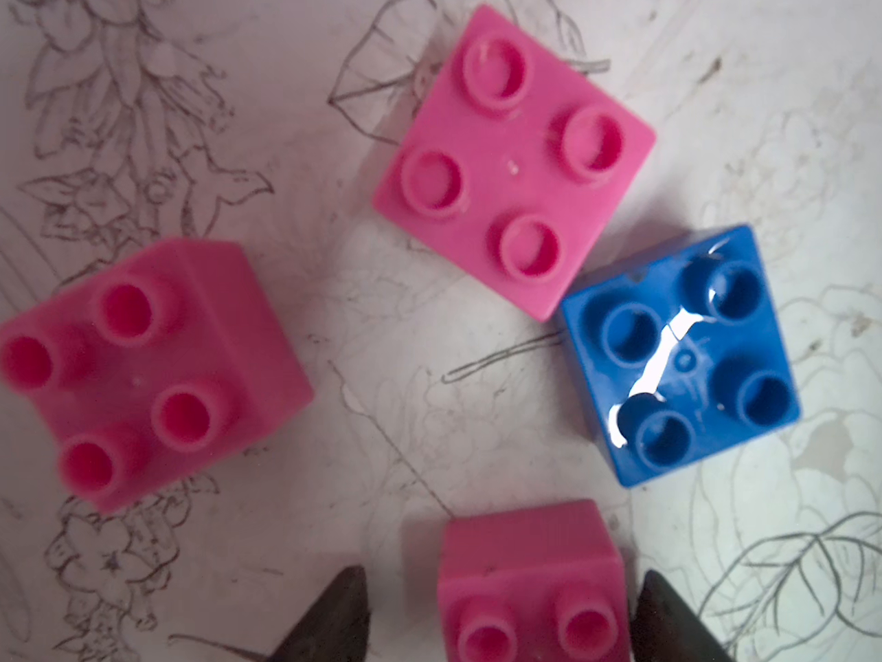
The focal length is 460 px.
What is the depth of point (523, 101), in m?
0.07
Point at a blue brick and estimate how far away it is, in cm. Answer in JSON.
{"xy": [673, 332], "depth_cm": 7.2}
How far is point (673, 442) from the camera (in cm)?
7.2
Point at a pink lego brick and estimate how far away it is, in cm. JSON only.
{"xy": [522, 155], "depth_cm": 6.8}
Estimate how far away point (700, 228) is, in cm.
9.0
